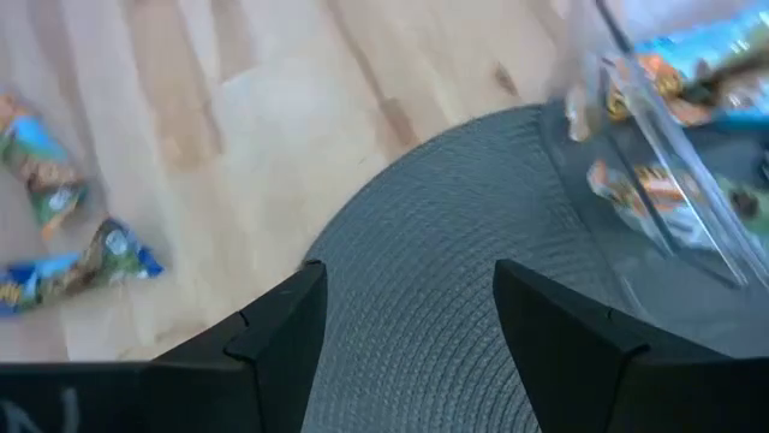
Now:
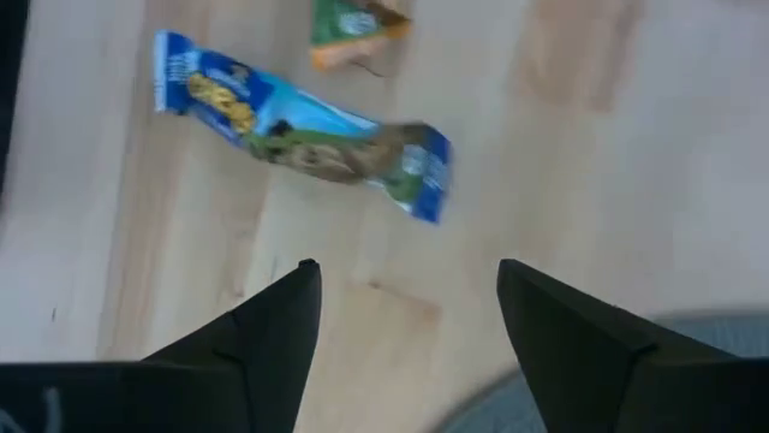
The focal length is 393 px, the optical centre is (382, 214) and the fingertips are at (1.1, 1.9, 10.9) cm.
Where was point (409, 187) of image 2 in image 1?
[129, 260]
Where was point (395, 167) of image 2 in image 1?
[108, 254]
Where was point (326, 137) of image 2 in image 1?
[63, 268]
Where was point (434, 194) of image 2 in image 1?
[143, 253]
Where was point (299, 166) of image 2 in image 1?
[58, 294]
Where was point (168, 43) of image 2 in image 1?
out of view
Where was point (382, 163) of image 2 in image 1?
[96, 257]
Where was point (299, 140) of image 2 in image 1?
[48, 280]
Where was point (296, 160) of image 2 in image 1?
[51, 292]
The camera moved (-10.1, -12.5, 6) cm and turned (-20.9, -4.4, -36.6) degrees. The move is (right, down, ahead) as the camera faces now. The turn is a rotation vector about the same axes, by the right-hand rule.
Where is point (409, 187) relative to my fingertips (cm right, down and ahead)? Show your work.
Same point in image 1: (129, 260)
Lens distortion: small
Corrected for the turn = (129, 260) rotated by (20.9, 4.4, 36.6) degrees = (216, -37)
Disparity in y = -37 - 187 = -224 px
Pixels from centre = -37 - 214 = -251 px
Depth = (focal length * move down - pixels from centre * move ahead) / disparity = (393 * (-12.5) - (-251) * 6) / (-224) = (-4912.5 - (-1506)) / (-224) = -3406.5 / (-224) = 15.2 cm
Right of the camera = (x - centre x) * depth / focal length = (409 - 382) * 15.2 / 393 = 1.0 cm
Down from the camera = (y - centre y) * depth / focal length = (187 - 214) * 15.2 / 393 = -1.0 cm
Offset = (right, down, depth) - fingertips = (1.0, -1.0, 15.2) - (1.1, 1.9, 10.9) = (-0.1, -2.9, 4.3) cm
Would closing now pinch that exact spot? no
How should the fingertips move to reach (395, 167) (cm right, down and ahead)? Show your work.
Same point in image 1: (108, 254)
Lens distortion: small
Corrected for the turn = (108, 254) rotated by (20.9, 4.4, 36.6) degrees = (200, -57)
Disparity in y = -57 - 167 = -224 px
Pixels from centre = -57 - 214 = -271 px
Depth = (focal length * move down - pixels from centre * move ahead) / disparity = (393 * (-12.5) - (-271) * 6) / (-224) = (-4912.5 - (-1626)) / (-224) = -3286.5 / (-224) = 14.7 cm
Right of the camera = (x - centre x) * depth / focal length = (395 - 382) * 14.7 / 393 = 0.5 cm
Down from the camera = (y - centre y) * depth / focal length = (167 - 214) * 14.7 / 393 = -1.8 cm
Offset = (right, down, depth) - fingertips = (0.5, -1.8, 14.7) - (1.1, 1.9, 10.9) = (-0.6, -3.7, 3.8) cm
Would closing now pinch that exact spot? no
